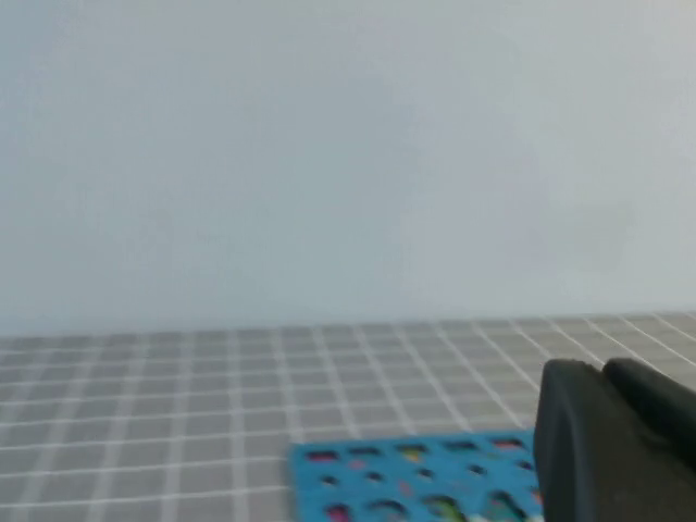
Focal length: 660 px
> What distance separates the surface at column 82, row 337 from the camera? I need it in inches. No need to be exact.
The depth is 29 inches.
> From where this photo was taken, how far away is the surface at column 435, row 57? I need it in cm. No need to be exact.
It's about 71 centimeters away.
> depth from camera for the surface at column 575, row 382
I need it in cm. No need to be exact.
I'd say 10 centimeters.
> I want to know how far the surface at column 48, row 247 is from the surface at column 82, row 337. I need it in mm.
approx 109 millimeters
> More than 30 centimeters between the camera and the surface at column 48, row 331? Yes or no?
Yes.
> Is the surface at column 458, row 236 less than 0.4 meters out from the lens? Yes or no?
No.
